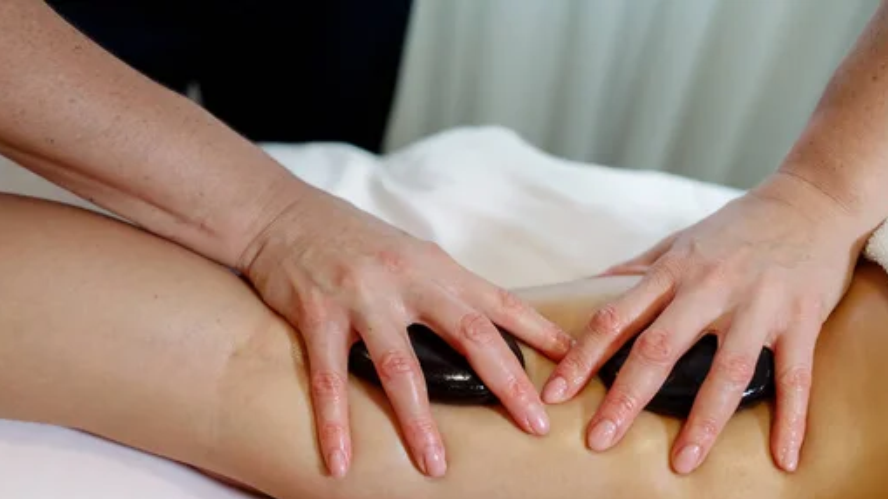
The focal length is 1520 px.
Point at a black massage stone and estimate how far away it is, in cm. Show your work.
Position in the image: (437, 369)
Opposite edges: (349, 355), (524, 365)
Span in the image = sqrt((524 - 349)**2 + (365 - 355)**2) = 175 px
Actual span ~ 8.2 cm
Depth = focal length * actual span / span in the image = 1520 * 8.2 / 175 = 71.2 cm
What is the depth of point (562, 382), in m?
0.712
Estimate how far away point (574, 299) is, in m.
0.769
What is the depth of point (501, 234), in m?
0.943
